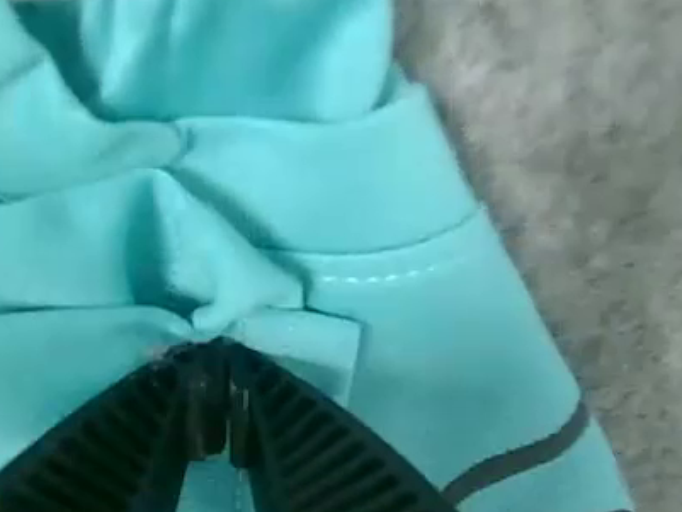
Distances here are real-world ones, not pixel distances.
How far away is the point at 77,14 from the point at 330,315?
0.192ft

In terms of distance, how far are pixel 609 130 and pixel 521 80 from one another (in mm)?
18

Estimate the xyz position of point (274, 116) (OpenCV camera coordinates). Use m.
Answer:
(-0.010, -0.021, 0.112)

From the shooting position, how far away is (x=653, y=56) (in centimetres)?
13.0

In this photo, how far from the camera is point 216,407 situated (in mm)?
119

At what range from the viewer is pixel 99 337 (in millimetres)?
117

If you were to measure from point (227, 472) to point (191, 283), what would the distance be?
0.033 meters

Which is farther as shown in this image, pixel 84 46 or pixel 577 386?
pixel 577 386

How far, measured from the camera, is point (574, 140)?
0.131m

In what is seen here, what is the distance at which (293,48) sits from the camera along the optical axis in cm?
10.8

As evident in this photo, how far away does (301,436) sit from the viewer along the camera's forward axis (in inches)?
4.17

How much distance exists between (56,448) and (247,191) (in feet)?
0.146

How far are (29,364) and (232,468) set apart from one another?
1.44 inches

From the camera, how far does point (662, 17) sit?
0.128 m

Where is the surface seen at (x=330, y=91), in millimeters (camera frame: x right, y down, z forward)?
(-1, -24, 109)

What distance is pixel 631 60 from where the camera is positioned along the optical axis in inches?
5.09

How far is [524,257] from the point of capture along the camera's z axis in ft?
0.441

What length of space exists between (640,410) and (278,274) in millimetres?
75

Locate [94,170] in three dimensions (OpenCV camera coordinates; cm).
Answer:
(-3.6, -1.2, 11.0)

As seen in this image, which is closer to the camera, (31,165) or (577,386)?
(31,165)
